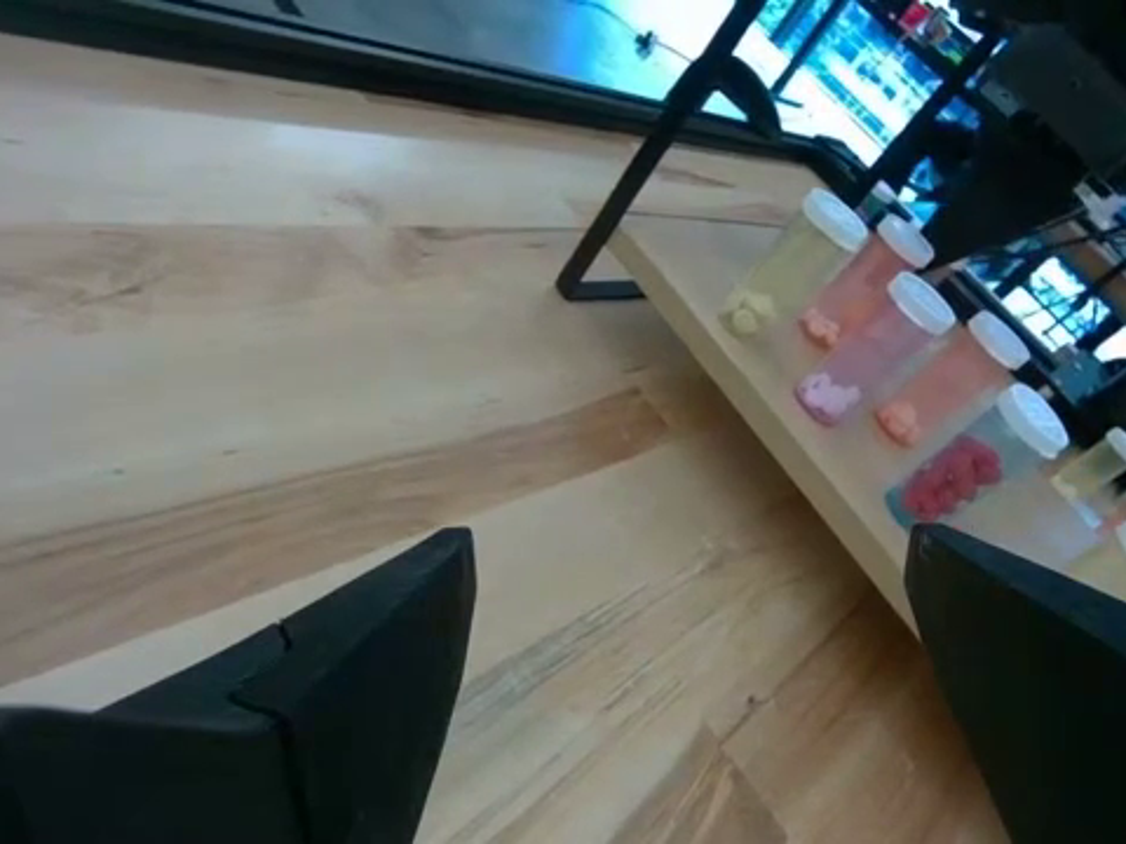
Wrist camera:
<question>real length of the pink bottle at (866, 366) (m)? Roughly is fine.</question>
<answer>Approx. 0.06 m</answer>
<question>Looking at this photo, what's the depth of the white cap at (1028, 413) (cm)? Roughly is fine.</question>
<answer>Approx. 25 cm</answer>
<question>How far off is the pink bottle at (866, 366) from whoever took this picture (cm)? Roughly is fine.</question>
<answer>Approx. 29 cm</answer>
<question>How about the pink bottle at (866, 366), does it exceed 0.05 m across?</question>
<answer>No</answer>
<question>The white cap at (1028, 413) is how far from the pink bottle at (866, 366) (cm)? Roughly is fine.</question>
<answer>Approx. 6 cm</answer>
